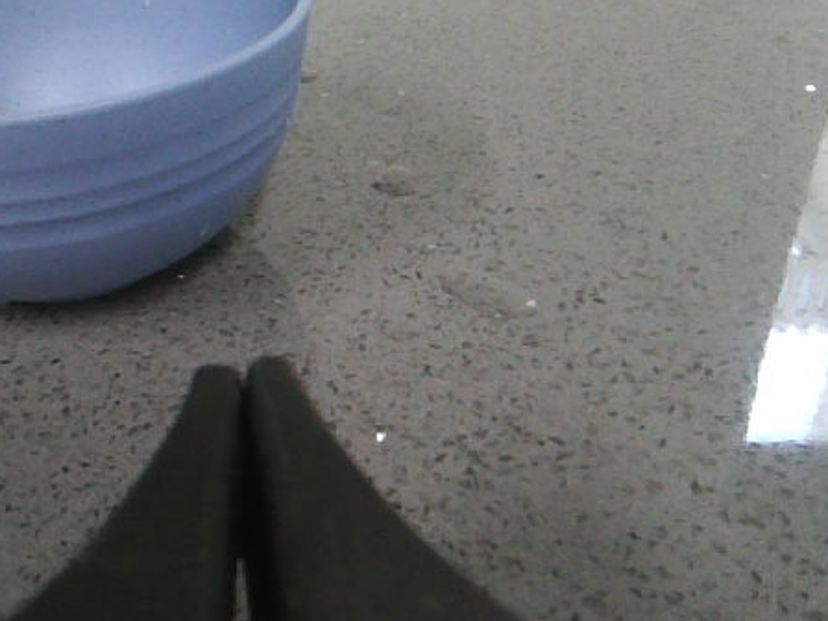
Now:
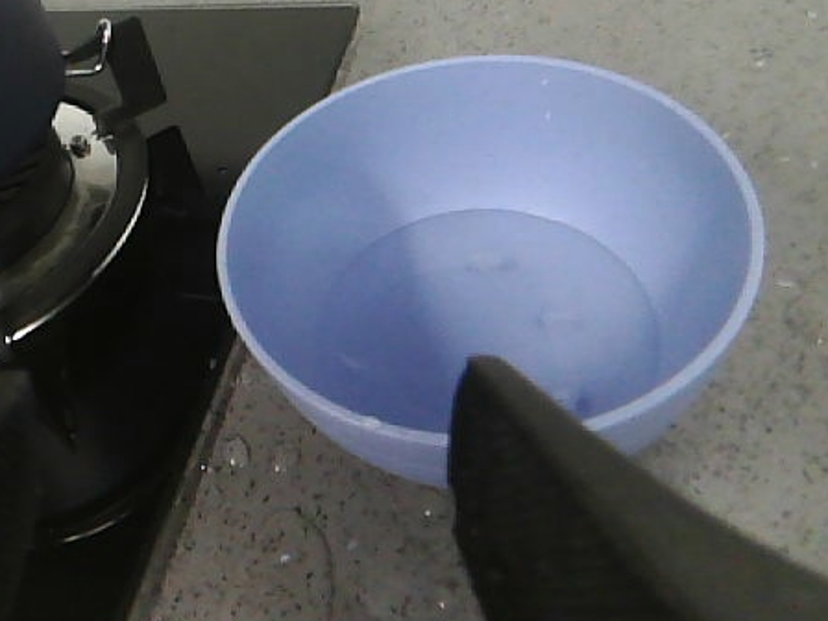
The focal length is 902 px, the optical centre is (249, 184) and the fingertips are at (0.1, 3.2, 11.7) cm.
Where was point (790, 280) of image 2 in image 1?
[377, 160]
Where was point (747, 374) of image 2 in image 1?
[335, 221]
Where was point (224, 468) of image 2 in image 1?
out of view
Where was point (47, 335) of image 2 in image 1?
out of view
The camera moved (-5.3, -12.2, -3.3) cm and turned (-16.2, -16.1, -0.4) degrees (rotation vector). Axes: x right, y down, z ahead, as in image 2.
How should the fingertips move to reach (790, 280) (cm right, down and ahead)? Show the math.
Match in image 1: (377, 160)
Lens distortion: small
With the camera's turn undone = (377, 160) rotated by (16.2, 16.1, 0.4) degrees = (671, -118)
Shift in y = -118 - 280 = -398 px
Pixels from centre = -118 - 184 = -302 px
Depth = (focal length × move down - pixels from centre × move ahead) / shift = (902 × (-12.2) - (-302) × (-3.3)) / (-398) = (-11004.4 - 996.6) / (-398) = -12001 / (-398) = 30.2 cm
Right of the camera ≈ 17.9 cm
Down from the camera ≈ 3.2 cm
Offset = (right, down, depth) - fingertips = (17.9, 3.2, 30.2) - (0.1, 3.2, 11.7) = (17.8, 0.0, 18.5) cm
Between the fingers? no
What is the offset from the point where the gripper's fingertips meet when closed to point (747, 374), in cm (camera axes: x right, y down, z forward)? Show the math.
Match in image 1: (335, 221)
Lens distortion: small
With the camera's turn undone = (335, 221) rotated by (16.2, 16.1, 0.4) degrees = (615, -45)
Shift in y = -45 - 374 = -419 px
Pixels from centre = -45 - 184 = -229 px
Depth = (focal length × move down - pixels from centre × move ahead) / shift = (902 × (-12.2) - (-229) × (-3.3)) / (-419) = (-11004.4 - 755.7) / (-419) = -11760.1 / (-419) = 28.1 cm
Right of the camera ≈ 15.3 cm
Down from the camera ≈ 5.9 cm
Offset = (right, down, depth) - fingertips = (15.3, 5.9, 28.1) - (0.1, 3.2, 11.7) = (15.2, 2.7, 16.4) cm
Between the fingers? no
